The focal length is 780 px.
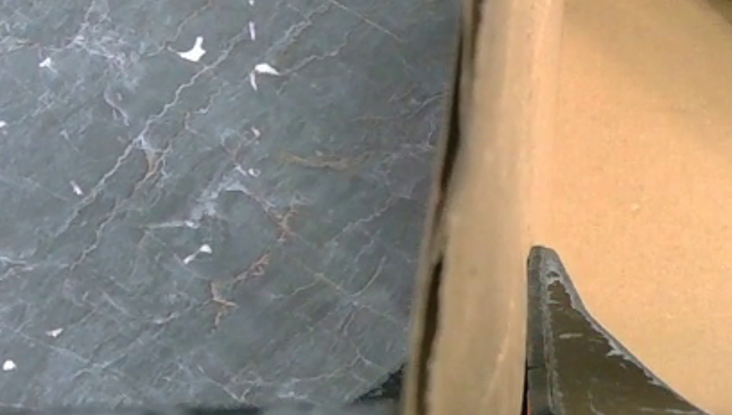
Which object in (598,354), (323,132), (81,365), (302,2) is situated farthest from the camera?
(302,2)

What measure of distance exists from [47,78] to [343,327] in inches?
5.05

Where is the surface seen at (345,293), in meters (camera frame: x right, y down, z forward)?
(-0.005, 0.028, 0.267)

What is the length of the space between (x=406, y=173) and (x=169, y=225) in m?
0.081

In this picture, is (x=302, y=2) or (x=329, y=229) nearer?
(x=329, y=229)

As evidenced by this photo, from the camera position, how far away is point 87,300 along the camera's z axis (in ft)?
0.835

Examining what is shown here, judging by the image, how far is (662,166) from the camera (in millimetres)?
306

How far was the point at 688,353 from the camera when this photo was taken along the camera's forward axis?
0.275 m

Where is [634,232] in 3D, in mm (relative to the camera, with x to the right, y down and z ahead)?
(105, 10, 292)

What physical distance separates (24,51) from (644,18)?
0.245 metres

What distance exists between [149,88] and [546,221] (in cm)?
14.8

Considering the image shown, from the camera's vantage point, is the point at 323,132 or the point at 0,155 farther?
the point at 323,132

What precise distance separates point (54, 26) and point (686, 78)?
0.249 m

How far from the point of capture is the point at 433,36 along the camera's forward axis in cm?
31.6

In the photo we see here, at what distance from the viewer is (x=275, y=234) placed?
0.892ft

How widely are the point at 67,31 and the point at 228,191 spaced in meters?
0.079

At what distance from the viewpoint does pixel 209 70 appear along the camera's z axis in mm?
293

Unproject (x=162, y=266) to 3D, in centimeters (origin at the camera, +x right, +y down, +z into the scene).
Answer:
(-6.1, 1.8, 26.2)

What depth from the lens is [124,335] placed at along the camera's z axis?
0.252m

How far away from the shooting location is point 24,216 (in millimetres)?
262

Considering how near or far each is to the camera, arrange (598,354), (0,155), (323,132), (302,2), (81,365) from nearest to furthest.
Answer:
1. (598,354)
2. (81,365)
3. (0,155)
4. (323,132)
5. (302,2)

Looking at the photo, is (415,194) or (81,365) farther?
(415,194)

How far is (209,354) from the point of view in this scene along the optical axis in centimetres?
25.3
